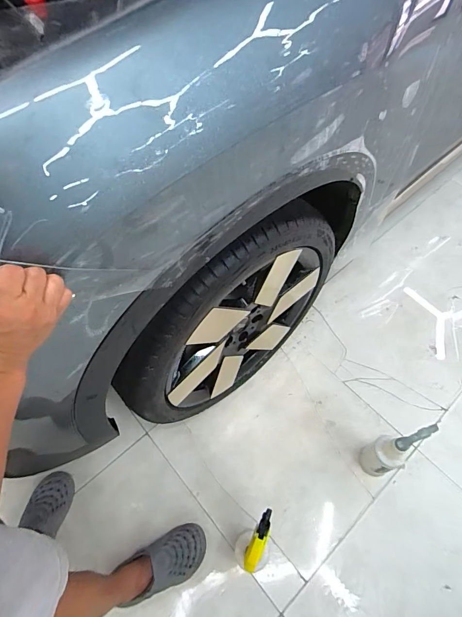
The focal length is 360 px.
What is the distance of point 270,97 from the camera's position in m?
0.455

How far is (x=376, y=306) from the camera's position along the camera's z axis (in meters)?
1.362

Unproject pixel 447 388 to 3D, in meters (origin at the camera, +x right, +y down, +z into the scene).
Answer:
(0.726, 0.268, 1.197)

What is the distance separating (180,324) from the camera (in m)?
0.666

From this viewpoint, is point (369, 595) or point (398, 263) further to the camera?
point (398, 263)

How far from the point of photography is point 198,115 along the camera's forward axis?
408mm

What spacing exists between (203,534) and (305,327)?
73.1 centimetres

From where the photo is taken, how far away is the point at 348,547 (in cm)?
113.5

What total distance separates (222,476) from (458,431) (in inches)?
32.40

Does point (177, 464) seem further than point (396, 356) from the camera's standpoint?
No

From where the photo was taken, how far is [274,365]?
4.058ft

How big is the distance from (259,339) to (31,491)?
76.0 cm

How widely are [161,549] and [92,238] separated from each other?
33.58 inches

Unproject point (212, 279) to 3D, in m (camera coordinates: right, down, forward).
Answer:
(-0.033, -0.054, 0.651)

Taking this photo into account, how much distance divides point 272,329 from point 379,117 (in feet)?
2.020

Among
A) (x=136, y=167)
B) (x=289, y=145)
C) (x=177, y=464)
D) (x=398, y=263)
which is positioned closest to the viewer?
(x=136, y=167)

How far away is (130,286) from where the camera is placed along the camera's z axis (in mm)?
484

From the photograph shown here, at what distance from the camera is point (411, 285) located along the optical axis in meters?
1.404

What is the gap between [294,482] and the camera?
1.091 m

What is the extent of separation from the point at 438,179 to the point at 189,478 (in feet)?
5.356

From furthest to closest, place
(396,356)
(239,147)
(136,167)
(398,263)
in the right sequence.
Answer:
(398,263) → (396,356) → (239,147) → (136,167)

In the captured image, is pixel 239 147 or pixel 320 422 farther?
pixel 320 422

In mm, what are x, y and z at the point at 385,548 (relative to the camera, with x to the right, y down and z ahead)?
(487, 758, 1127)
